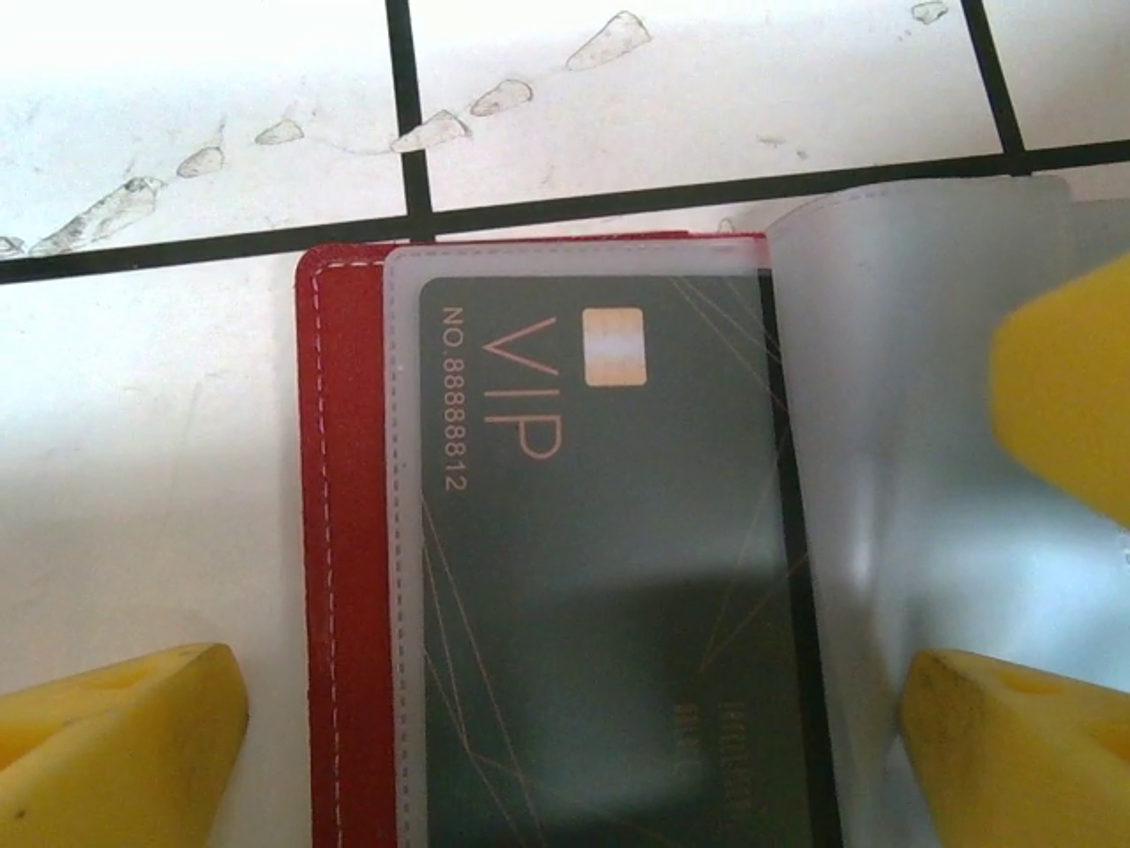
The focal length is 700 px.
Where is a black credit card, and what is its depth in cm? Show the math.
Location: (613, 702)
Edge pixels: (425, 565), (785, 559)
Size in pixels = sqrt((785 - 425)**2 + (565 - 559)**2) = 360 px
True size ~ 4.8 cm
Distance = focal length * true size / size in pixels = 700 * 4.8 / 360 = 9.3 cm
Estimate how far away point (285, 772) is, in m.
0.09
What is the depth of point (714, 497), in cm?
9.5
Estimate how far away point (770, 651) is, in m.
0.09
